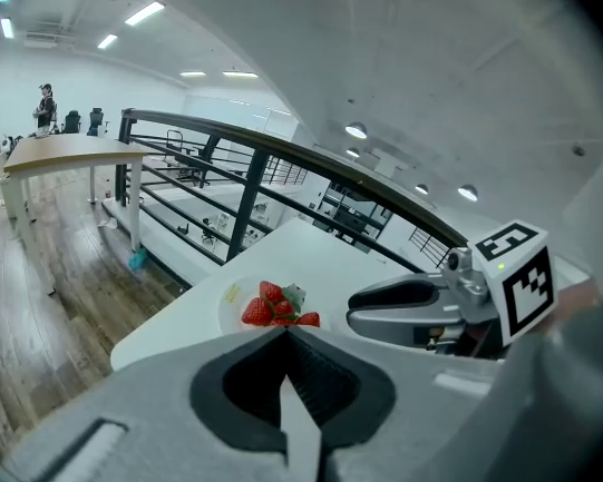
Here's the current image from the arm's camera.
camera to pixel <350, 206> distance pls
815.8 cm.
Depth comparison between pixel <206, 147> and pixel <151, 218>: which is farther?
Pixel <206, 147>.
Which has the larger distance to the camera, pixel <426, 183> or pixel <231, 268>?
Pixel <426, 183>.
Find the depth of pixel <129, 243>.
98.2 cm.
